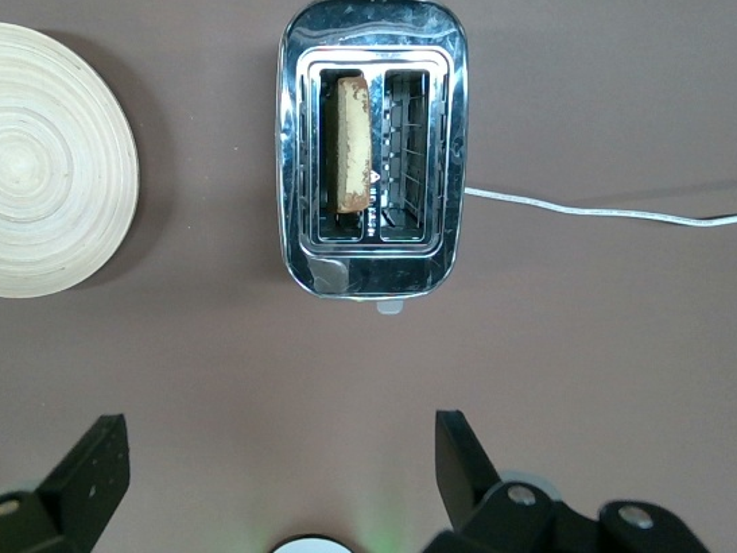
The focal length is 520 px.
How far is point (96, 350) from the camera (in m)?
0.66
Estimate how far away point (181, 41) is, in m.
0.58
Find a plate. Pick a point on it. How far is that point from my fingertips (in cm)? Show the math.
Where the fingertips would meet: at (282, 421), depth ≈ 16.4 cm
Plate: at (10, 154), depth ≈ 59.3 cm
Ahead = object depth − fingertip depth = 59.3 − 16.4 = 42.9 cm
Right of the fingertips ≈ -34.1 cm
Down from the fingertips ≈ -14.8 cm
Total distance = √(ahead² + right² + down²) = √(42.9² + (-34.1)² + (-14.8)²) = 56.8 cm
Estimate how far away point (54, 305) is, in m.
0.64
